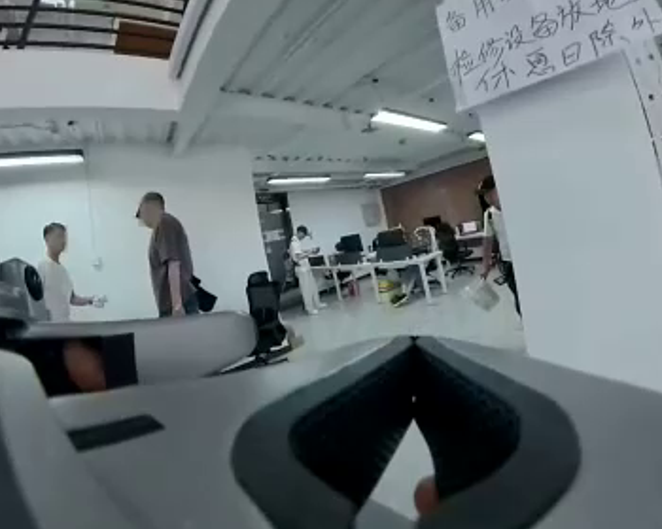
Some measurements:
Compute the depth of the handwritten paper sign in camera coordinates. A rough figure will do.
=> Around 19 cm
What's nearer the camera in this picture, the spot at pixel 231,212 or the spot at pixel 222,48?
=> The spot at pixel 222,48
